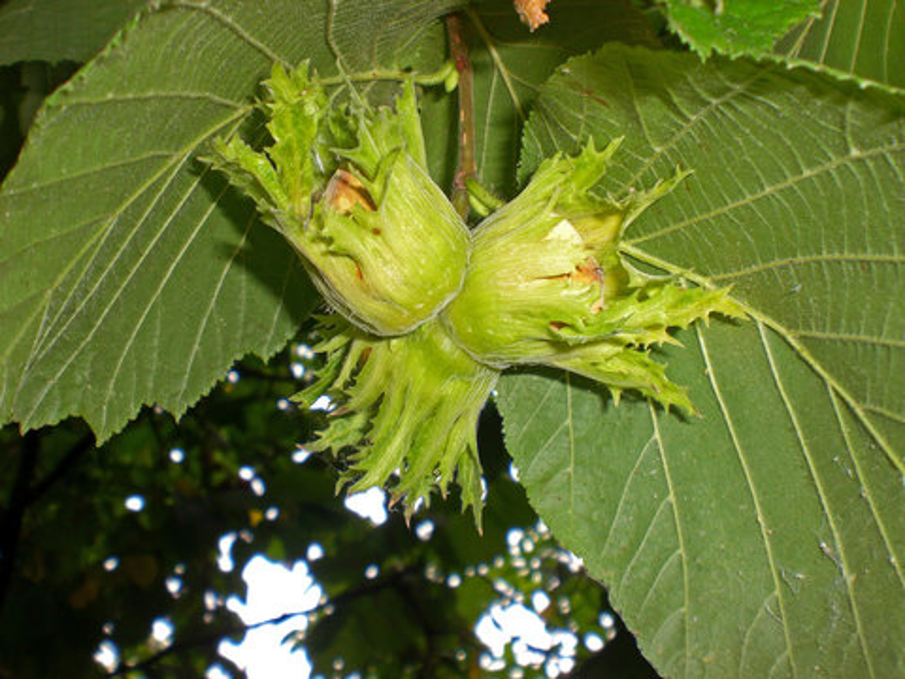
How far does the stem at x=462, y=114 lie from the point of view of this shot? Roughly 0.193 m
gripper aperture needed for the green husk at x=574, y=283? Roughly 0.031 m
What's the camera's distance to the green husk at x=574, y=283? Roughly 0.161 m
